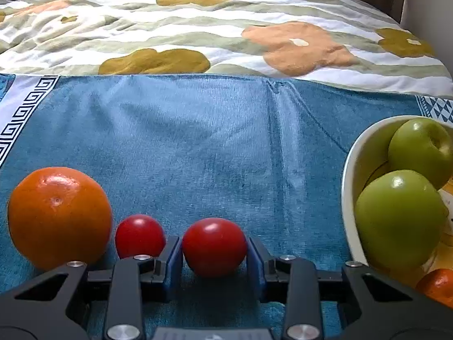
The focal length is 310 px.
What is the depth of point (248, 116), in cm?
25.2
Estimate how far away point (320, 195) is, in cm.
20.1
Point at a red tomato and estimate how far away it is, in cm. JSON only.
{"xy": [213, 242], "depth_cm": 13.3}
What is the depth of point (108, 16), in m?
0.858
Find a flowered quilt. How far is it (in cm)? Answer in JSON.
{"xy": [227, 27], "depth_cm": 76.5}
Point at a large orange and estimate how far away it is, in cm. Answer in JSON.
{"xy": [58, 210], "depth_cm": 13.8}
